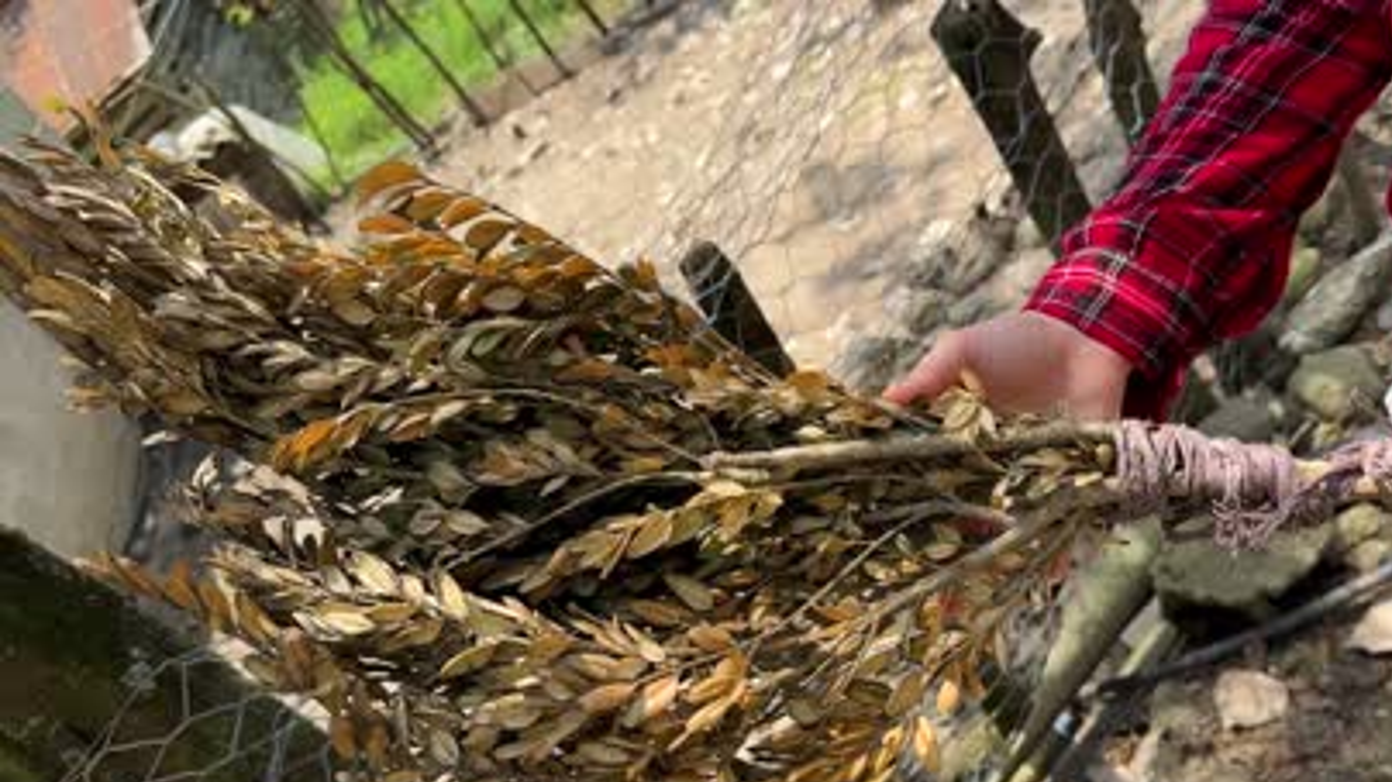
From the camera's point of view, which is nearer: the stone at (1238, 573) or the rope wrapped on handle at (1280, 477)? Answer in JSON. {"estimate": "rope wrapped on handle"}
